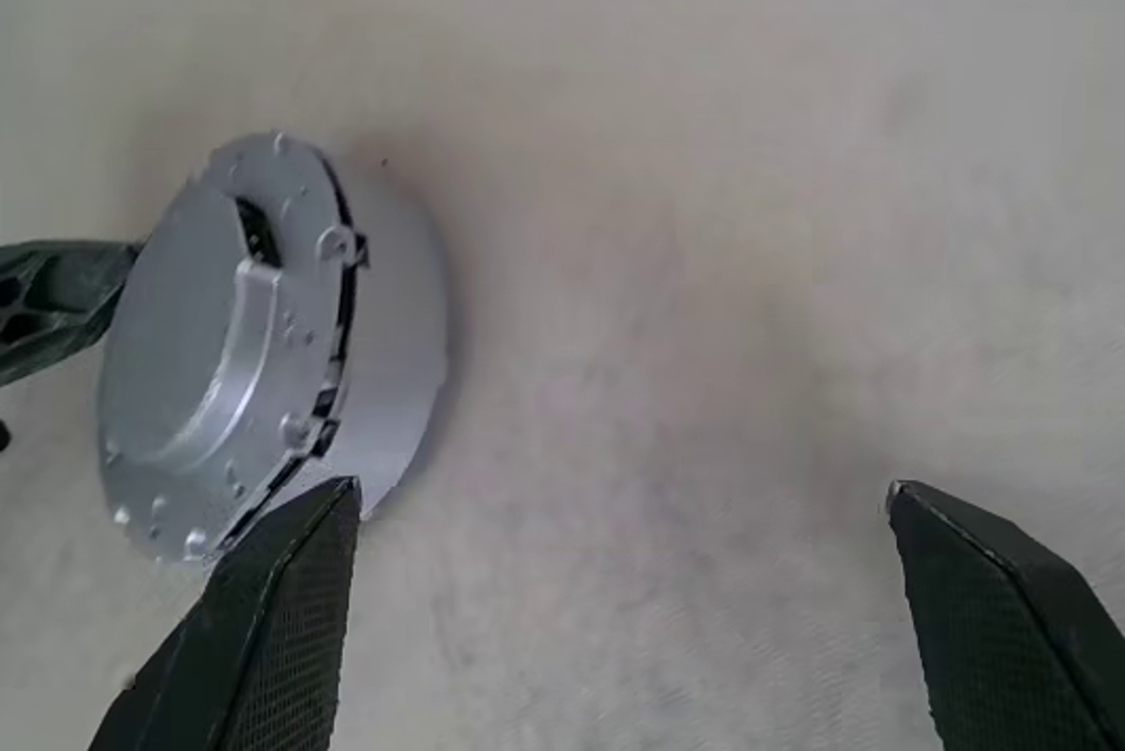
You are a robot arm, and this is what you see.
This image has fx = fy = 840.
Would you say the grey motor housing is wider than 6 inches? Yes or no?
No.

